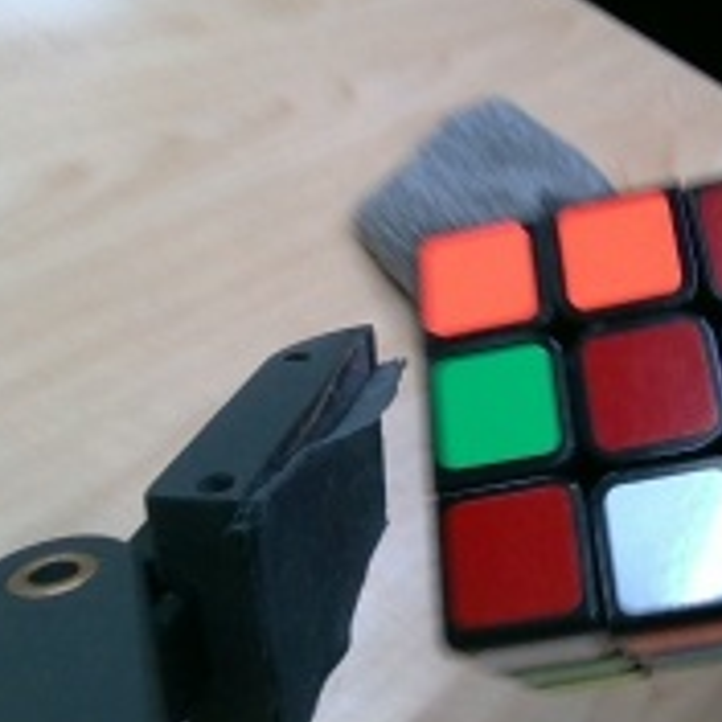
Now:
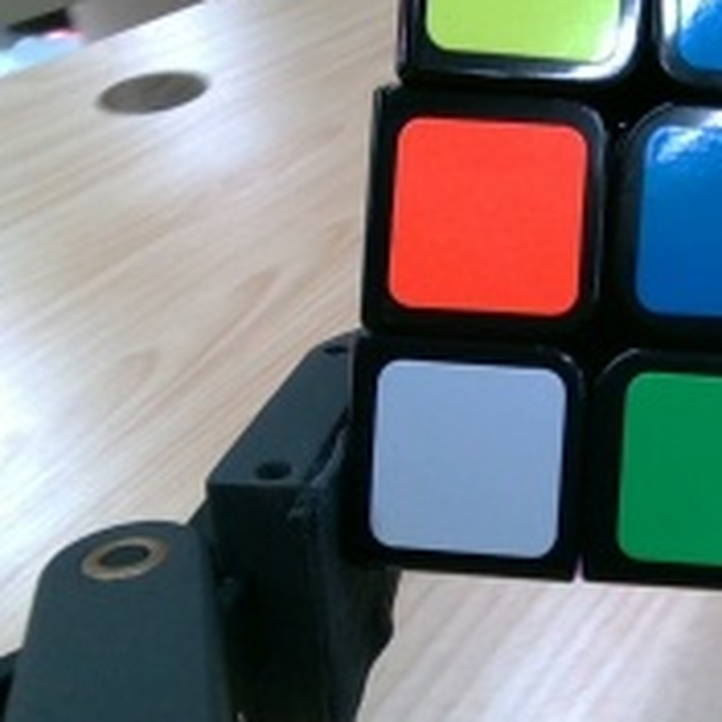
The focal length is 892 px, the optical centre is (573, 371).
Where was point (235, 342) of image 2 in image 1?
[26, 236]
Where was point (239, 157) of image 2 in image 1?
[80, 21]
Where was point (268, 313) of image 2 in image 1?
[72, 214]
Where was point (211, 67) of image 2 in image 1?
out of view
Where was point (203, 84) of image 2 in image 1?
out of view
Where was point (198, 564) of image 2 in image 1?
on the gripper
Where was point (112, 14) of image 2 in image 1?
out of view
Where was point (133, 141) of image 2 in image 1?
out of view
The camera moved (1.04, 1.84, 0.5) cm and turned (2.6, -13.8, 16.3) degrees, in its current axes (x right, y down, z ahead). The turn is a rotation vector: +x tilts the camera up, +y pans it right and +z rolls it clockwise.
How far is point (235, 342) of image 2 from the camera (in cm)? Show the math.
Same point in image 1: (26, 236)
Lens distortion: small
Without the rotation = (26, 236) rotated by (-2.6, 13.8, -16.3) degrees = (278, 402)
Parallax in y = 402 − 342 = 60 px
Pixels from centre = 402 − 371 = 31 px
Depth = (focal length × move down − pixels from centre × move ahead) ÷ parallax = (892 × 1.84 − 31 × 0.5) ÷ 60 = (1641.28 − 15.5) ÷ 60 = 1625.78 ÷ 60 = 27.1 cm
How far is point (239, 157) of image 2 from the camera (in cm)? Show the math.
Same point in image 1: (80, 21)
Lens distortion: small
Without the rotation = (80, 21) rotated by (-2.6, 13.8, -16.3) degrees = (272, 205)
Parallax in y = 205 − 157 = 48 px
Pixels from centre = 205 − 371 = -166 px
Depth = (focal length × move down − pixels from centre × move ahead) ÷ parallax = (892 × 1.84 − (-166) × 0.5) ÷ 48 = (1641.28 − (-83)) ÷ 48 = 1724.28 ÷ 48 = 35.9 cm
